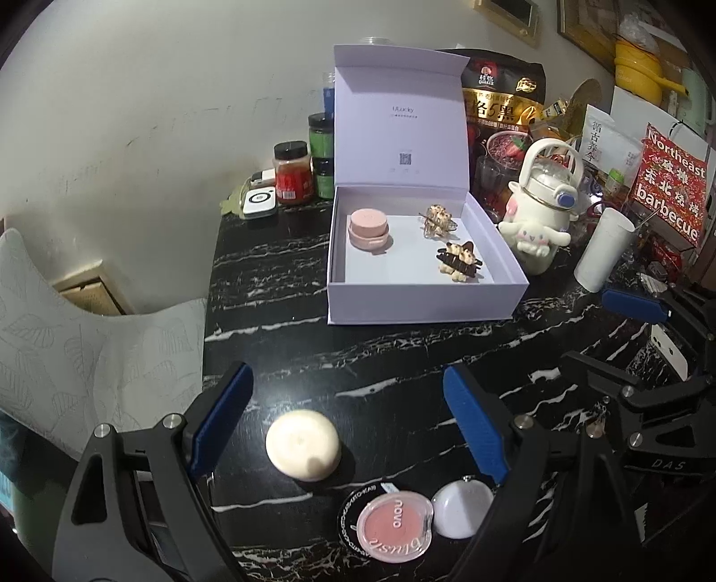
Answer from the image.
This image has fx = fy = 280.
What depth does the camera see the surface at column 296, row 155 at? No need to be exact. It's roughly 42 cm from the lens.
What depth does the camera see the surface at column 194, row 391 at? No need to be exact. It's roughly 51 cm from the lens.
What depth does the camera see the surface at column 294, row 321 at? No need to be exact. It's roughly 30 cm from the lens.
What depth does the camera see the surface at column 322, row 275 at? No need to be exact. It's roughly 35 cm from the lens.
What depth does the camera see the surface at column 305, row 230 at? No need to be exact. It's roughly 43 cm from the lens.
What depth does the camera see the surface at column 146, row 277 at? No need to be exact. It's roughly 63 cm from the lens.
